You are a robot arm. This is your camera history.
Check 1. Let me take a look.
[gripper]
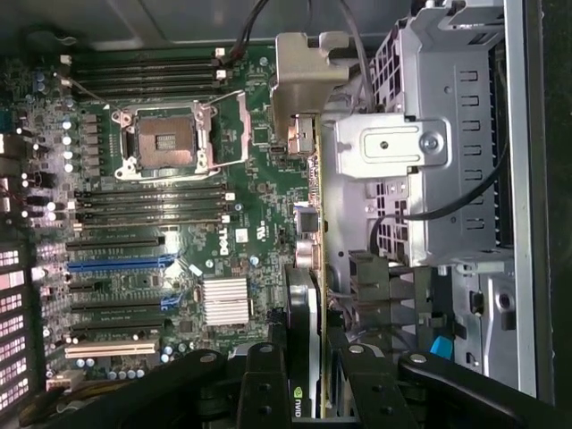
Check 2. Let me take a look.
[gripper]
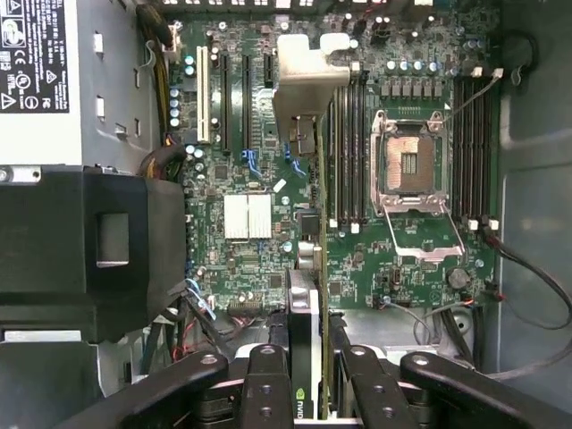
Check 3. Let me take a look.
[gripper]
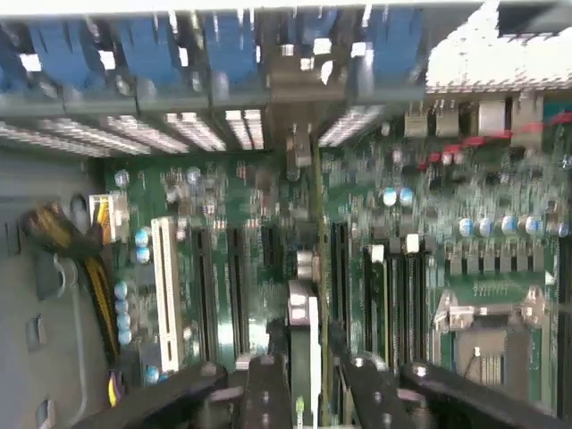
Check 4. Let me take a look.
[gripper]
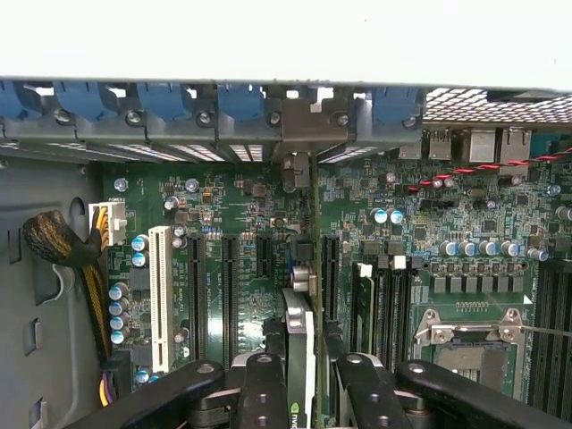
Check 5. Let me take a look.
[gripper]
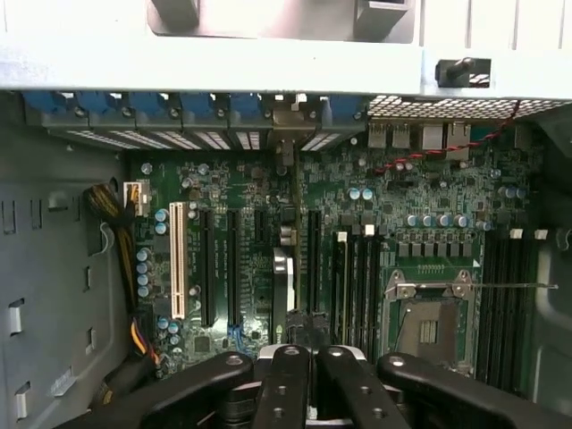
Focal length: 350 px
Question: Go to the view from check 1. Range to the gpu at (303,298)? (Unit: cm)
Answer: 14 cm

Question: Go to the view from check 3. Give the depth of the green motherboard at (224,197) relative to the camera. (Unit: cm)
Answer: 21 cm

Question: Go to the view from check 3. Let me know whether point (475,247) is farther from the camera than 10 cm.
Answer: Yes

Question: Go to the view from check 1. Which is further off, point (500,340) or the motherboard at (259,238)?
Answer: The motherboard at (259,238)

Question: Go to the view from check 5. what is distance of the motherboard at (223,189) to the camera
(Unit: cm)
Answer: 27 cm

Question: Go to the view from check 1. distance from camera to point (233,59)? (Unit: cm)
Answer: 33 cm

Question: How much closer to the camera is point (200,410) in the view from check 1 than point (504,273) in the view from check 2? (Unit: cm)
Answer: 25 cm

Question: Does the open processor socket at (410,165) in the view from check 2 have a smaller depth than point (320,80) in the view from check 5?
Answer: No

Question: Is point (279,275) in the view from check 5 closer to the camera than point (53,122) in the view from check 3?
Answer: No

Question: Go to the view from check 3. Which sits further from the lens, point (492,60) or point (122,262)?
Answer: Point (122,262)

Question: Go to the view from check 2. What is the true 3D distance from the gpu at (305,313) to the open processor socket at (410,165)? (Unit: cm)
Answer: 26 cm

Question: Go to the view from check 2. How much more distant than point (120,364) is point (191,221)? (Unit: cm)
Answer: 10 cm

